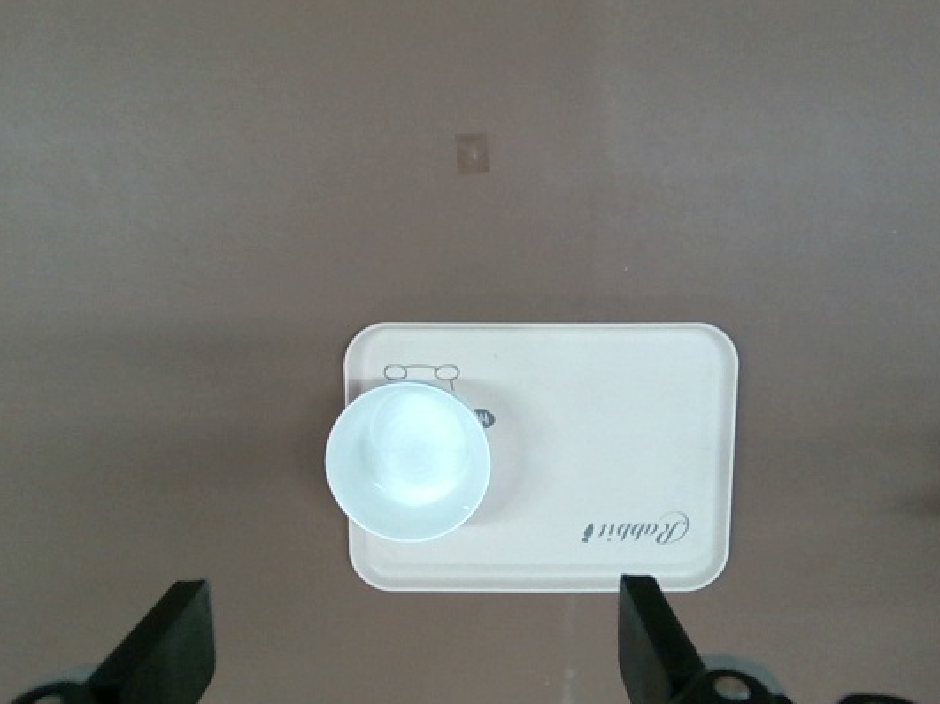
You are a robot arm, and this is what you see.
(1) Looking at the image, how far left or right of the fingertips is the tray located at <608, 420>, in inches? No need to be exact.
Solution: right by 5
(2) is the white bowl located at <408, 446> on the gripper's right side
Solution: no
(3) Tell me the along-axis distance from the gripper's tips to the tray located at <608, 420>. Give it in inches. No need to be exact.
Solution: 15
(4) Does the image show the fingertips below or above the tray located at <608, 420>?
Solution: below
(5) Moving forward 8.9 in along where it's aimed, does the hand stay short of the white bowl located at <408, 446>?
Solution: yes
